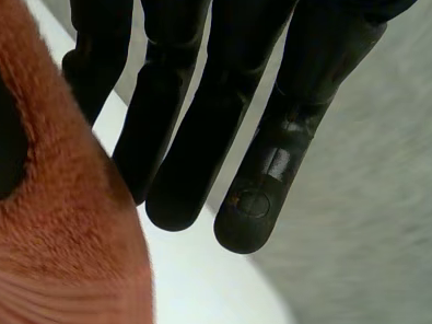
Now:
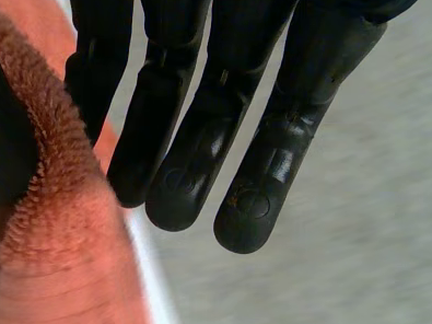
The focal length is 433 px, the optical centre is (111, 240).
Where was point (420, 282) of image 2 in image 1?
out of view
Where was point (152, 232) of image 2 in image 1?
hidden
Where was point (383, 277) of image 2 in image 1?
[400, 136]
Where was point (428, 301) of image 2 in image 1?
out of view
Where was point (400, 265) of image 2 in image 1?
[412, 119]
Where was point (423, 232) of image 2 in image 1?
[422, 83]
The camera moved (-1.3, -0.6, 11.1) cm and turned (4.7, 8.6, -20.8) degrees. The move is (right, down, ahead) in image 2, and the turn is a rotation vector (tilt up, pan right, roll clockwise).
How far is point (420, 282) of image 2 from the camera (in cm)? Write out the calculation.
Same point in image 1: out of view, so can't triangulate
Estimated depth ~ 49.1 cm
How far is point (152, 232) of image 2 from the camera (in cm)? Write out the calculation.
Same point in image 1: hidden, so can't triangulate
Estimated depth ~ 59.3 cm
